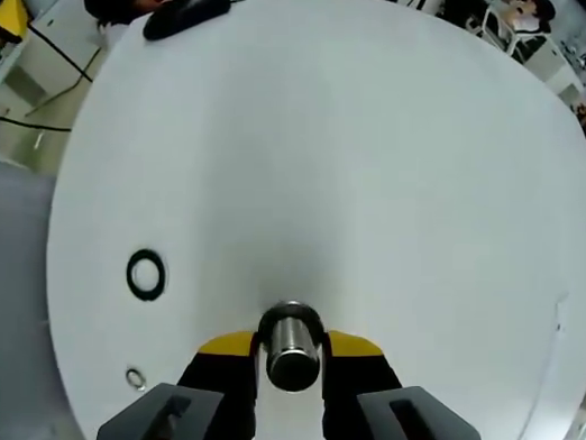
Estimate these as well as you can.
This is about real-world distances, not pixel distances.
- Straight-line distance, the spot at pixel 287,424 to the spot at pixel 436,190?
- approximately 19.4 centimetres
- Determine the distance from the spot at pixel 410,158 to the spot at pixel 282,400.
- approximately 18.7 centimetres
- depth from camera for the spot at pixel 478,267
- approximately 14.2 centimetres
